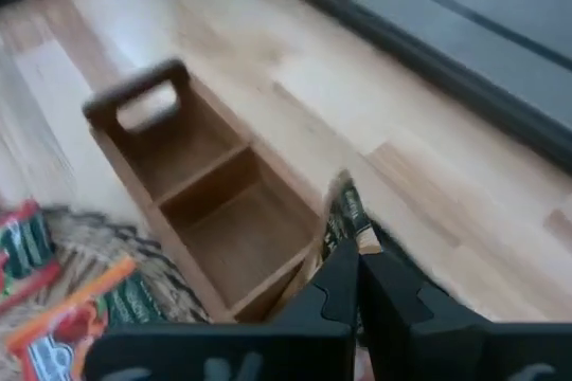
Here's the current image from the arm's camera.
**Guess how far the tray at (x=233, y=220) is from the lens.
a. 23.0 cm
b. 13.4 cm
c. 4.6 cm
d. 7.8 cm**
a.

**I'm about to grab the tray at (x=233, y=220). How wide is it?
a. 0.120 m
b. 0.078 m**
b.

